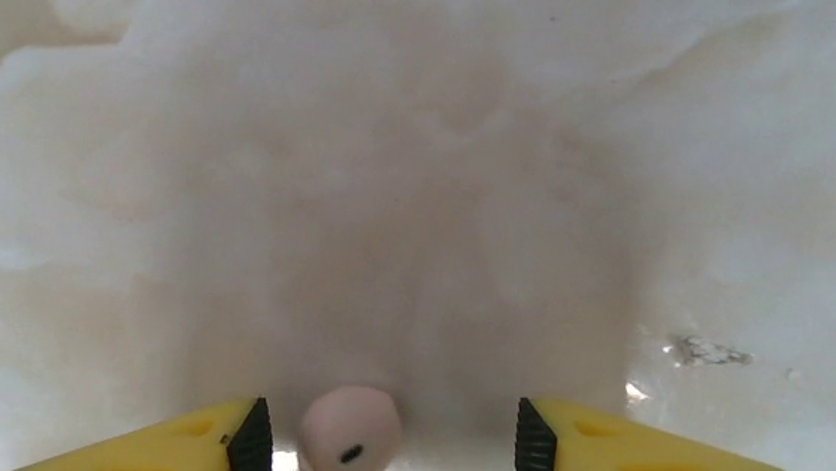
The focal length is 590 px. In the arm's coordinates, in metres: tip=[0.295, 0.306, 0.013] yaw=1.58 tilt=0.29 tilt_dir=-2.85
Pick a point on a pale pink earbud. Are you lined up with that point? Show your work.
Pale pink earbud: at (350, 437)
Spot straight below the gripper: (395, 427)
Gap right in the picture ≈ -0.006 m
Gap up in the picture ≈ 0.000 m
Picture right, in the arm's axes = (cos(yaw), sin(yaw)) = (cos(1.58), sin(1.58)) = (-0.009, 1.000)
Picture up, in the arm's axes = (-sin(yaw), cos(yaw)) = (-1.000, -0.009)
Move = gap right · picture right + gap up · picture up = -0.006 · (-0.009, 1.000) + 0.000 · (-1.000, -0.009) = (0.000, -0.006) m
Target = tip + move = (0.295, 0.306) + (0.000, -0.006) = (0.295, 0.300) m
Distance to move = √(0.000² + (-0.006)²) = 0.006 m
Lined up (within 0.02 m)? 0.006 < 0.02, so yes
